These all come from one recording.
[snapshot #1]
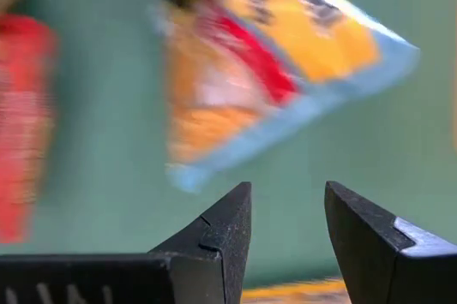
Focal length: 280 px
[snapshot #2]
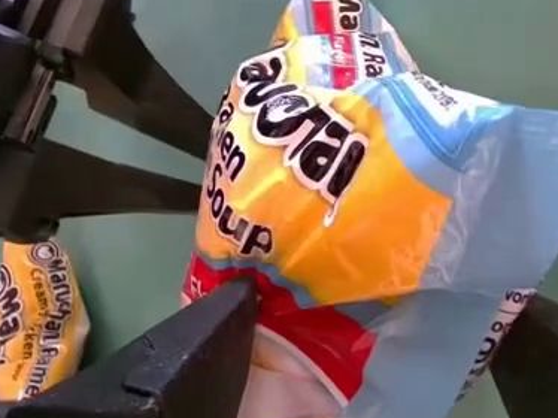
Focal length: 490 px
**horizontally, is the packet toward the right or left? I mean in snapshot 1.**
left

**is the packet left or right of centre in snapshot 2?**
right

